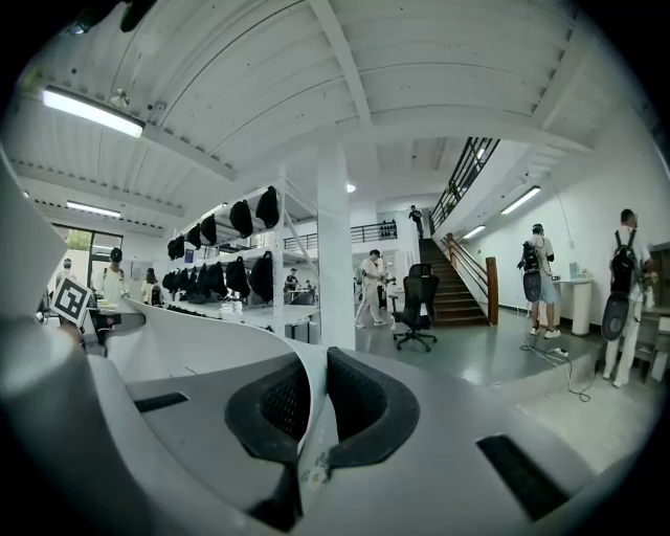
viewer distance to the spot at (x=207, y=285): 3 feet
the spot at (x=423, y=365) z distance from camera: 5 feet
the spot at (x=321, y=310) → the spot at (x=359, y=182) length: 18 feet
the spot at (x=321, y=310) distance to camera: 4 feet
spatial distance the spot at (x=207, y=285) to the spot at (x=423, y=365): 7 feet
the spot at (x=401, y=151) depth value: 14 feet
